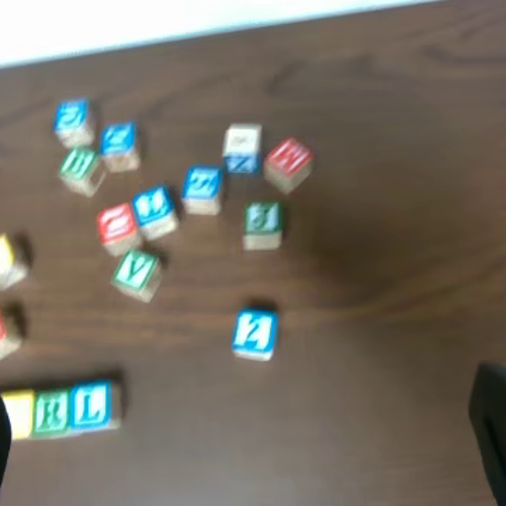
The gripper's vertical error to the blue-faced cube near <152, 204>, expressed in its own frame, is 6.0 cm down.
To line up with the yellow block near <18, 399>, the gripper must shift left.
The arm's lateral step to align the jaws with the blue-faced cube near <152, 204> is 6.6 cm left.
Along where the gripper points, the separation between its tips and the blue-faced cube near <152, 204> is 31.5 cm.
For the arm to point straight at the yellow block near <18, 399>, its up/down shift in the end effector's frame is 18.1 cm down.
